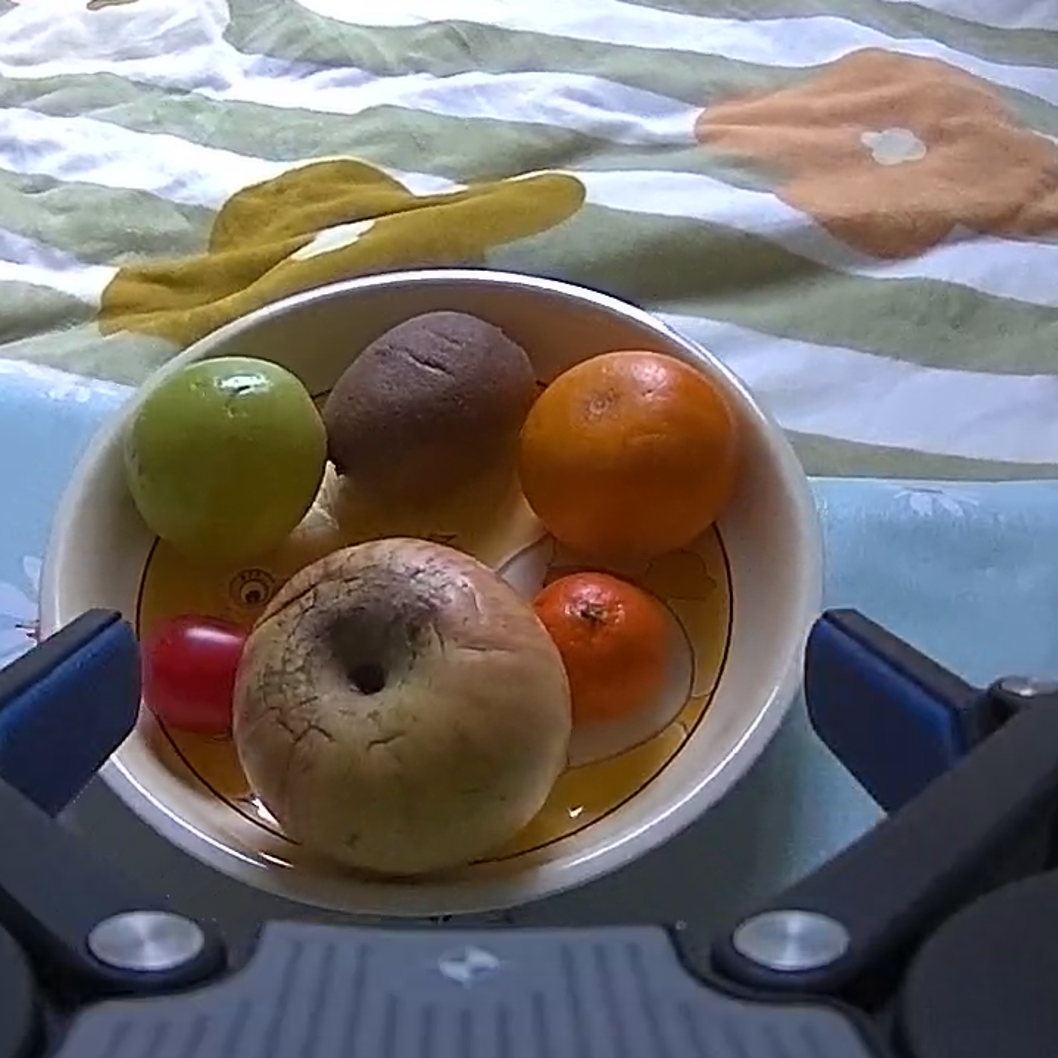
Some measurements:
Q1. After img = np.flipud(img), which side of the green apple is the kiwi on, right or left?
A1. right

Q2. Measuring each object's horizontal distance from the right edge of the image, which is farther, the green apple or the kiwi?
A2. the green apple

